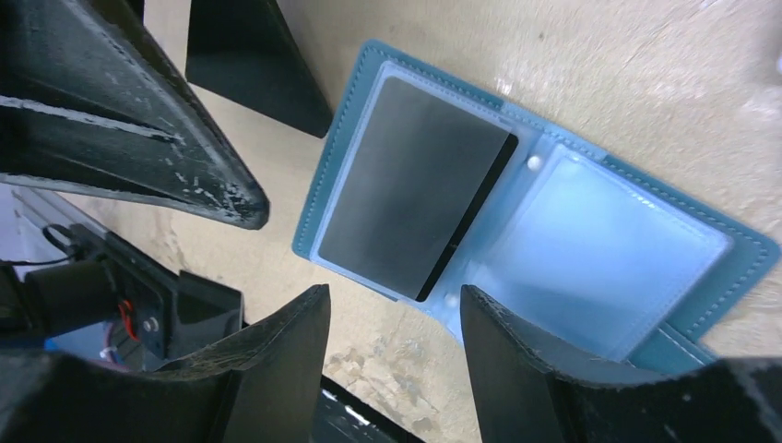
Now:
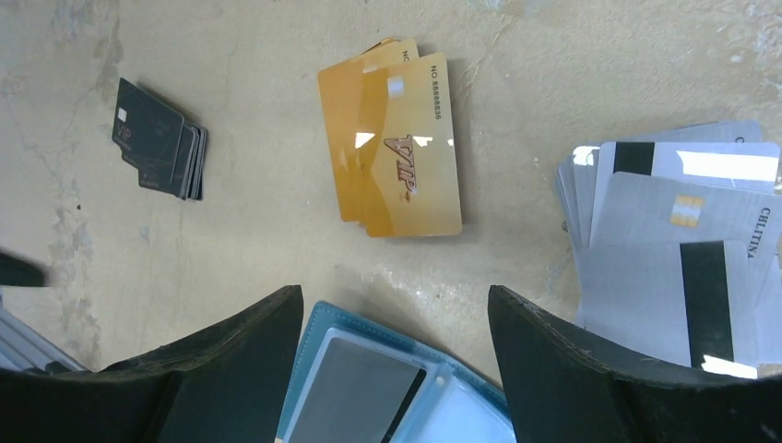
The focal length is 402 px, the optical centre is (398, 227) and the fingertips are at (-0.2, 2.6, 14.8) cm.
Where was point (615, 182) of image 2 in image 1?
out of view
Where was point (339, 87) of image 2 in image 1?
out of view
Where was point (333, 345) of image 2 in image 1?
[388, 87]
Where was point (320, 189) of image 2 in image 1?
out of view
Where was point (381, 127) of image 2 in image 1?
out of view
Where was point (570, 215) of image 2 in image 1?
out of view
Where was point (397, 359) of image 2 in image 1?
[478, 116]
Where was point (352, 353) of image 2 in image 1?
[416, 100]
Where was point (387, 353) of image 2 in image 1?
[464, 107]
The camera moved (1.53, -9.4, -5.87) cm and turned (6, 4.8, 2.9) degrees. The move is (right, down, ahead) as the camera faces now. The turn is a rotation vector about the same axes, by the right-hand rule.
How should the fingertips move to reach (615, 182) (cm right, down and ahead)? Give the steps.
In image 1: out of view, so can't triangulate
Depth by eye ≈ 15.4 cm
Right of the camera = (x - centre x) · depth / focal length = (615 - 398) · 15.4 / 402 = 8.3 cm
Down from the camera = (y - centre y) · depth / focal length = (182 - 227) · 15.4 / 402 = -1.7 cm
From the fingertips = (right, down, depth) - fingertips = (8.3, -1.7, 15.4) - (-0.2, 2.6, 14.8) = (8.5, -4.3, 0.6) cm
Between the fingers? no
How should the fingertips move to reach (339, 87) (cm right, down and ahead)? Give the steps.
In image 1: out of view, so can't triangulate
Depth by eye ≈ 21.6 cm
Right of the camera = (x - centre x) · depth / focal length = (339 - 398) · 21.6 / 402 = -3.2 cm
Down from the camera = (y - centre y) · depth / focal length = (87 - 227) · 21.6 / 402 = -7.5 cm
From the fingertips = (right, down, depth) - fingertips = (-3.2, -7.5, 21.6) - (-0.2, 2.6, 14.8) = (-3.0, -10.1, 6.8) cm
Between the fingers? no
